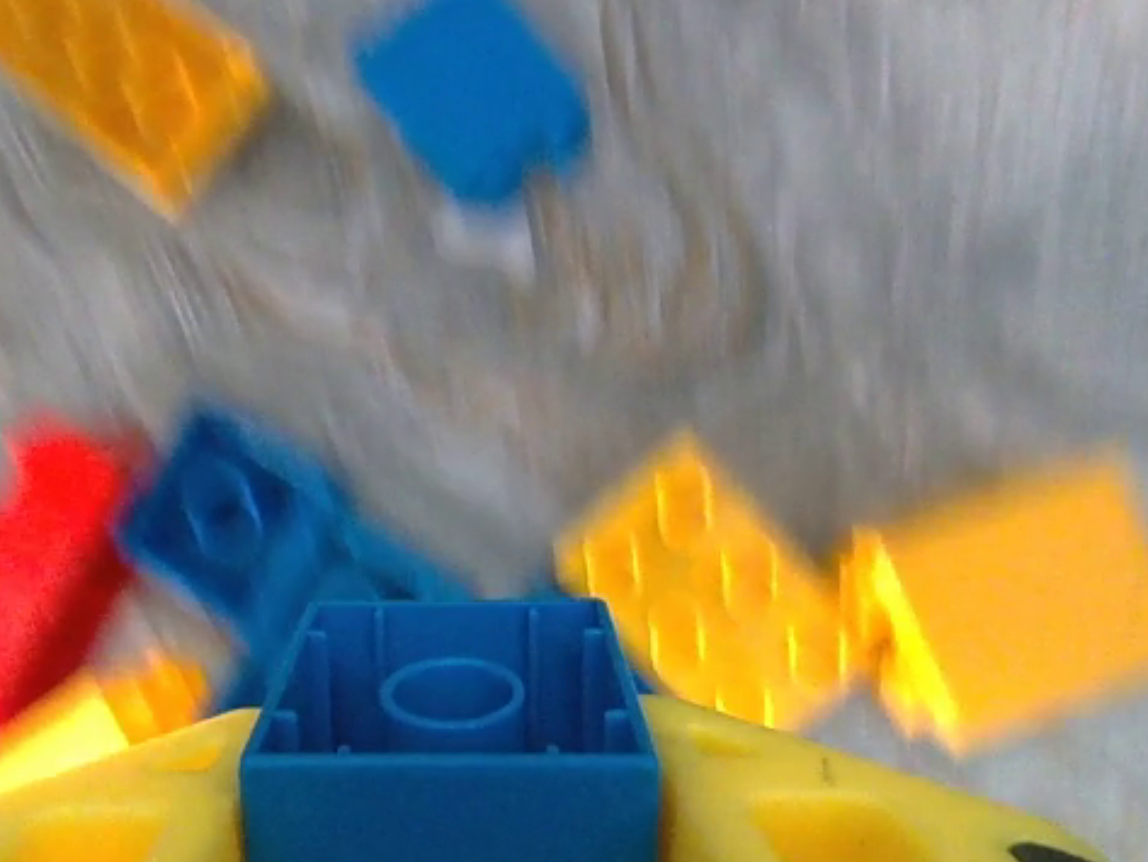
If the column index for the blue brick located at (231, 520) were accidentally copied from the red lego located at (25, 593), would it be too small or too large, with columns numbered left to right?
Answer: too small
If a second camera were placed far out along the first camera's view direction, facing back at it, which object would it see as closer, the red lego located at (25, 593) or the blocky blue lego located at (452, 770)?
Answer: the red lego
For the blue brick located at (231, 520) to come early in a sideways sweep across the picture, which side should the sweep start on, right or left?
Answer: left
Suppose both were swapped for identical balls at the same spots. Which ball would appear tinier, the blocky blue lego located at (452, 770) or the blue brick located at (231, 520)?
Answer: the blue brick
